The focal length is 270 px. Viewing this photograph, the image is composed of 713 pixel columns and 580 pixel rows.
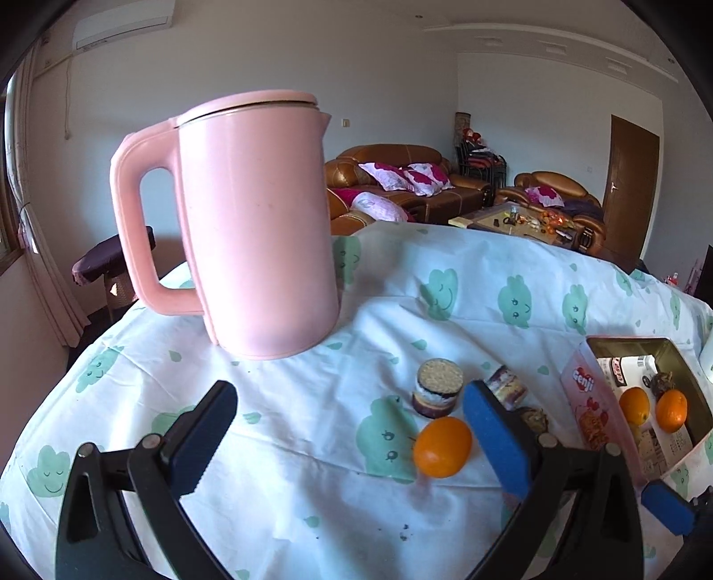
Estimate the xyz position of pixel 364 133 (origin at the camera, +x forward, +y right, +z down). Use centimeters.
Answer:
(257.6, 17.8, -188.7)

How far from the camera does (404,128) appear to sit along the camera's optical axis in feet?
9.563

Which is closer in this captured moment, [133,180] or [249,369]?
[133,180]

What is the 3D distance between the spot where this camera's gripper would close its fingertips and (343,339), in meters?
0.124

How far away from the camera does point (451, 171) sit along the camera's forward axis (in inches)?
131.93

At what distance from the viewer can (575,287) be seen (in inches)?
10.04

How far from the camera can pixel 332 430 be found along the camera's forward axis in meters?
0.173

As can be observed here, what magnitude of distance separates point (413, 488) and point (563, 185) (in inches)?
166.14

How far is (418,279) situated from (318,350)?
137mm

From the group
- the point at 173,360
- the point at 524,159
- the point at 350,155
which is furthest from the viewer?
the point at 524,159

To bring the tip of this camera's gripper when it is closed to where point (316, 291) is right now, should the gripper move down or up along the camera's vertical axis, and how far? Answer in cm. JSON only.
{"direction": "up", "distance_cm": 4.7}

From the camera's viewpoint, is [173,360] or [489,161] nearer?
[173,360]

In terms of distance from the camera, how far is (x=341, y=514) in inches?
4.83

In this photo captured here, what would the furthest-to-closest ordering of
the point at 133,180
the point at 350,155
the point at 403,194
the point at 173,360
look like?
the point at 350,155 > the point at 403,194 > the point at 173,360 > the point at 133,180

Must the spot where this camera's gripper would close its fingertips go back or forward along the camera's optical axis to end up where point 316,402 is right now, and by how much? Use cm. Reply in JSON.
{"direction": "forward", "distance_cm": 6.4}

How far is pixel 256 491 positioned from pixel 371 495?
2.80 inches

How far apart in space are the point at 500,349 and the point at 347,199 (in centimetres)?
125.3

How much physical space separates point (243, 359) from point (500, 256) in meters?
0.302

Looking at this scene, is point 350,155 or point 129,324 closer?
point 129,324

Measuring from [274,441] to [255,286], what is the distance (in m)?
0.115

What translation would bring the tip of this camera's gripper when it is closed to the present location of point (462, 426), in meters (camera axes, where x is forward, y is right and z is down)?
(0.014, 0.070, 0.040)

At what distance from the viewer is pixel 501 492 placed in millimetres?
124

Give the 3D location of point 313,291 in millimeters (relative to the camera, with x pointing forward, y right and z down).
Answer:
(233, -30, -12)

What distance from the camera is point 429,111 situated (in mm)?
3072

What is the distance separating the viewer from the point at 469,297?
0.281 metres

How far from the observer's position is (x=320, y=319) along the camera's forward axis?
250 mm

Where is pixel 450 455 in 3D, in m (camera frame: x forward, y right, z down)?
(0.131, 0.058, 0.086)
